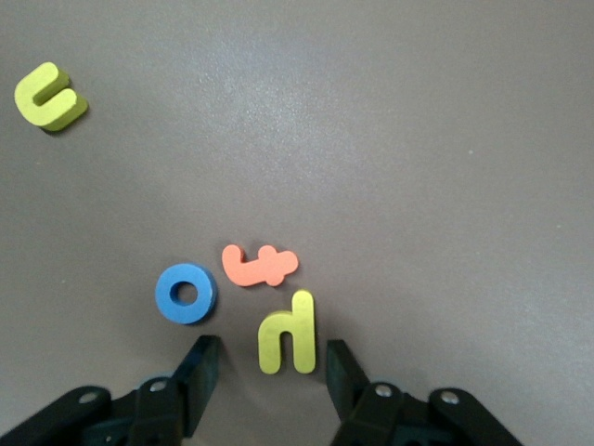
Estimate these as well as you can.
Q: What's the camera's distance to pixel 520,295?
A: 0.152 m
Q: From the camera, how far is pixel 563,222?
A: 0.152 m
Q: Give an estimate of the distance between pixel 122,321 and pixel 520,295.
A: 0.172 m
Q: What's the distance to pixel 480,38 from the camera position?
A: 0.156 m
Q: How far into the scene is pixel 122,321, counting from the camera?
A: 0.157 m
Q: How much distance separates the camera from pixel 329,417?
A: 0.153 m
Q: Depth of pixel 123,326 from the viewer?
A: 0.157 m
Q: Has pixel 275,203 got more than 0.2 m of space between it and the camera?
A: No
